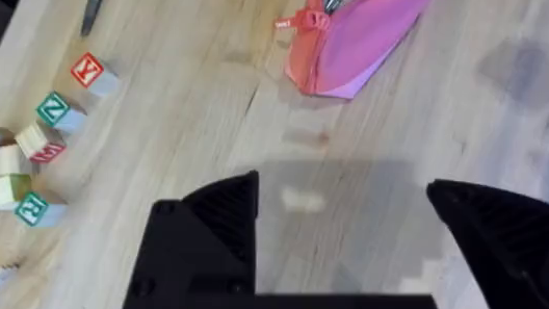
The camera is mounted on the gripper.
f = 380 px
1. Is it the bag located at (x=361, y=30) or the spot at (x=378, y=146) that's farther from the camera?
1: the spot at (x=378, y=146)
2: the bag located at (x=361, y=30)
1
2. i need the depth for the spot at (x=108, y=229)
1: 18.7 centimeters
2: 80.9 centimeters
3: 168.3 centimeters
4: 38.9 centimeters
4
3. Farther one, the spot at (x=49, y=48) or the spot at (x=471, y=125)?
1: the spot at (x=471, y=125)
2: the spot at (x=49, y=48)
2
